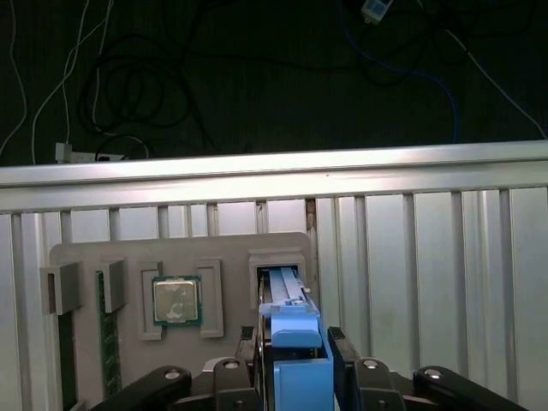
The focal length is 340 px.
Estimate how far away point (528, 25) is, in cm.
110.2
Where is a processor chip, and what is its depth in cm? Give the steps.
Pixel: (177, 307)
Edges: (176, 277), (176, 324)
Span in the image = 324 - 277 = 47 px
Actual span ~ 3.6 cm
Distance from the camera = focal length * actual span / span in the image = 340 * 3.6 / 47 = 26.0 cm
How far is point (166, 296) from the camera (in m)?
0.253
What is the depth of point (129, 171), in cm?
27.1
